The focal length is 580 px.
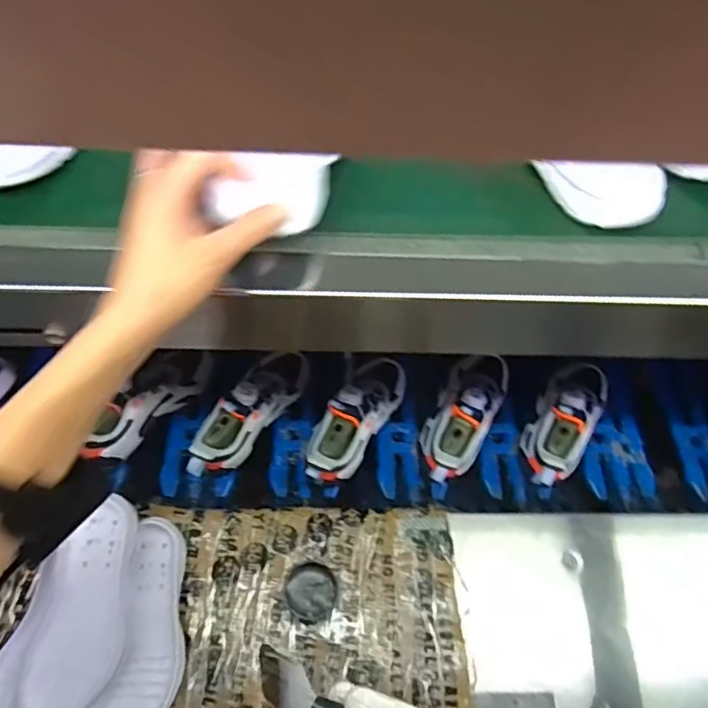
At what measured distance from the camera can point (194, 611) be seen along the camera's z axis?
2.121 feet

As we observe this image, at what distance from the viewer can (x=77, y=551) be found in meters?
0.619

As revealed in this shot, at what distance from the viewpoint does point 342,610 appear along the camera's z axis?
647 millimetres

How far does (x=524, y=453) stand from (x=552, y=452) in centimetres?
4.7

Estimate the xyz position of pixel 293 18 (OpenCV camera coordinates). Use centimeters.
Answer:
(-5.7, -31.7, 55.0)

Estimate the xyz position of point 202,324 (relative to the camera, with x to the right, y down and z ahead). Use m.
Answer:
(-0.200, -0.039, 0.771)

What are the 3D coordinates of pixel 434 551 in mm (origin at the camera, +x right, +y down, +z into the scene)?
(94, 231, 680)

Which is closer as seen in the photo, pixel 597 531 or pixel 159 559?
pixel 159 559

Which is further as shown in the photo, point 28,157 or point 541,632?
point 541,632

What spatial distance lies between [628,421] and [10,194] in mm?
779

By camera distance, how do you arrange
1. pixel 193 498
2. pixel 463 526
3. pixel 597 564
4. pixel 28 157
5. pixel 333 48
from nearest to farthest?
pixel 28 157 < pixel 333 48 < pixel 193 498 < pixel 597 564 < pixel 463 526

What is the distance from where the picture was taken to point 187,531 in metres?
0.683

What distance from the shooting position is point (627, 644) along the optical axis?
3.704ft

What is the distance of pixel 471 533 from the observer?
1293 millimetres

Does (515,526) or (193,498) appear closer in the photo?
(193,498)

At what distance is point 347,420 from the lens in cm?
71.0

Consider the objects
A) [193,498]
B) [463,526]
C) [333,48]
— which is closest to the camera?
[333,48]

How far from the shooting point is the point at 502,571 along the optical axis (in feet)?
4.085

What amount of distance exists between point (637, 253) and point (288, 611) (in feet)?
1.643

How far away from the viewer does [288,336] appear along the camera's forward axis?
0.804 m

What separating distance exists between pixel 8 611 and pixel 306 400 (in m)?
0.414

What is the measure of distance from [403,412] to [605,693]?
74.0 cm

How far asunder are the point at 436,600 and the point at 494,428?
24.8 centimetres
